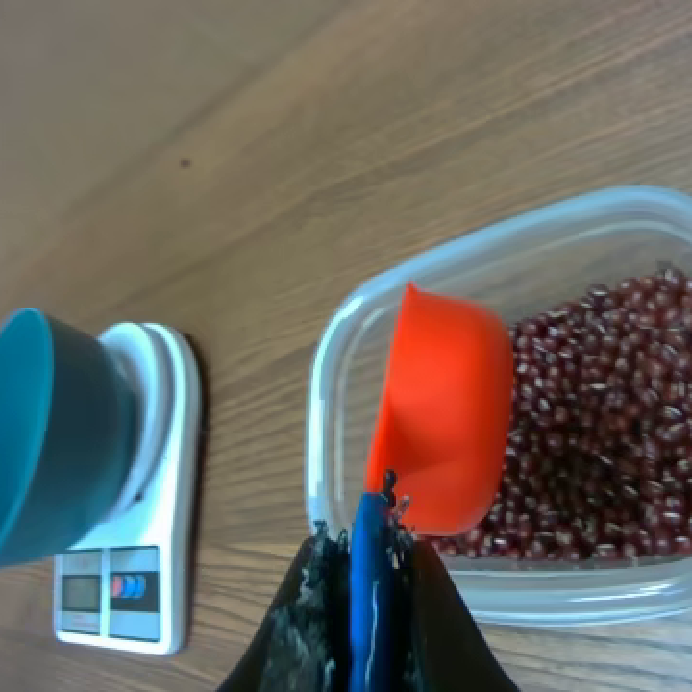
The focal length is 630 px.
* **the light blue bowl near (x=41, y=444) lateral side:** Left
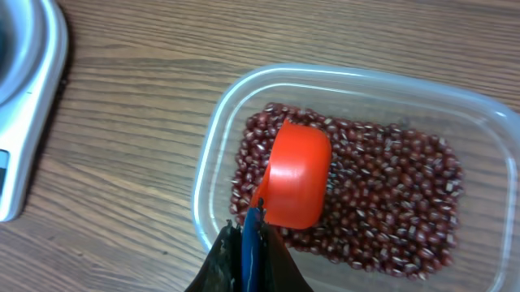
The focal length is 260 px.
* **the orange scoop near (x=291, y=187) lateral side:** Right
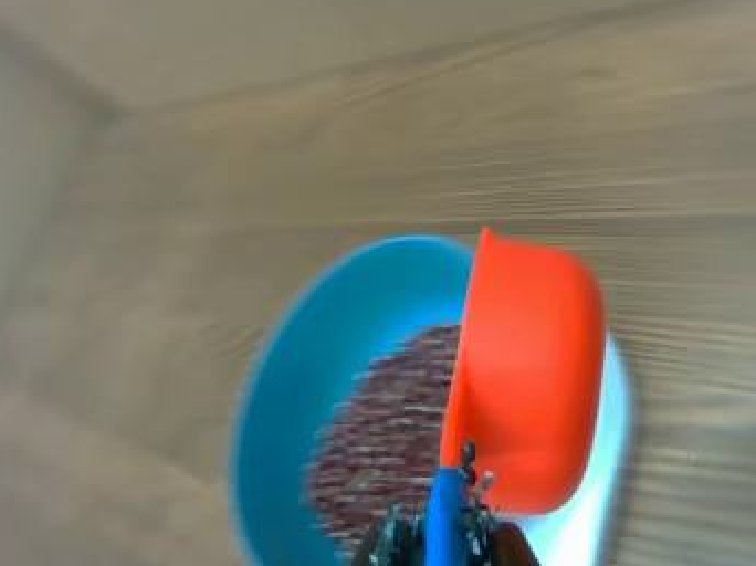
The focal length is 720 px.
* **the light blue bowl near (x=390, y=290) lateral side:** Left
